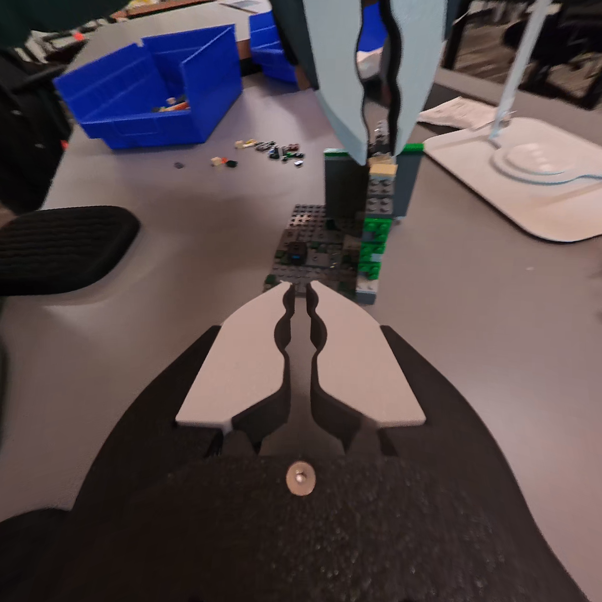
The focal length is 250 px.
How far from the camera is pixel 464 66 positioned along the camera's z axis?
2.579 metres

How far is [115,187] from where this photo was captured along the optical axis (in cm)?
37.7

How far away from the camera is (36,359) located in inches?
8.34

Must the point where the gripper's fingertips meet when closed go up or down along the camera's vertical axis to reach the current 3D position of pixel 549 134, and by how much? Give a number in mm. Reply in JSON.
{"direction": "up", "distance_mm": 202}

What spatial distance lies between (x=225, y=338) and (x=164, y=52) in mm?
765

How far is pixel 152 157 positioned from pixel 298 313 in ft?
1.351

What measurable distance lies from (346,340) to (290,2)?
0.159m

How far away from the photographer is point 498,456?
57 millimetres

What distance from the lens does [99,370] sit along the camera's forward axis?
0.655ft

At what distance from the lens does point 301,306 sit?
21.4 cm

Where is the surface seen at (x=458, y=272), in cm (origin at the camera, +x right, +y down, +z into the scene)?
(13.6, -2.4, 21.7)

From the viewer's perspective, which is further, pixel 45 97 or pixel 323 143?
pixel 45 97

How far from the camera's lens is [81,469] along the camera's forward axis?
0.159 m

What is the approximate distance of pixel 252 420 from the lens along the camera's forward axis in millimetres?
67

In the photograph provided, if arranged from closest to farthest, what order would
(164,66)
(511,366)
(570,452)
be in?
(570,452), (511,366), (164,66)

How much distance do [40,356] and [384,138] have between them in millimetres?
328

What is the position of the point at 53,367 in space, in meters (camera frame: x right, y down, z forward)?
(-0.202, 0.054, 0.206)

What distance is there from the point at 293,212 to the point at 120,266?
19.6cm

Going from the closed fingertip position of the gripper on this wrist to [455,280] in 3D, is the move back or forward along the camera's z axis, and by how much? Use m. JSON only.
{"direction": "forward", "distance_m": 0.069}

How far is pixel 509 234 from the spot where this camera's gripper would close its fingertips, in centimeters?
22.3

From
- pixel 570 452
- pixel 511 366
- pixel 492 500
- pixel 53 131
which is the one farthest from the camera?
pixel 53 131

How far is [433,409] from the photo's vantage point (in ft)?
0.218

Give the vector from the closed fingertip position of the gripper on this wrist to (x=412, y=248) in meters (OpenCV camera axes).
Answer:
(0.105, -0.041, 0.095)

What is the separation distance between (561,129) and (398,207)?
0.968ft

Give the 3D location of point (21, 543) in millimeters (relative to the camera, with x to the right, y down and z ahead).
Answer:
(-141, 123, 128)

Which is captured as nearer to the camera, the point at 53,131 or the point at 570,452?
the point at 570,452

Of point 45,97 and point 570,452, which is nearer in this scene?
point 570,452
